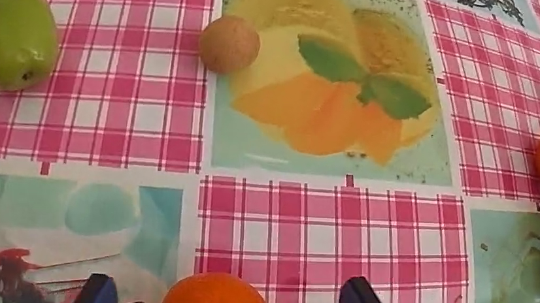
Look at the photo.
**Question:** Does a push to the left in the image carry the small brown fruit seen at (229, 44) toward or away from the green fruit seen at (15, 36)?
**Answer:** toward

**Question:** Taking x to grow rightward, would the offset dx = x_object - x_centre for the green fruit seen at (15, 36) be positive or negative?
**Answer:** negative

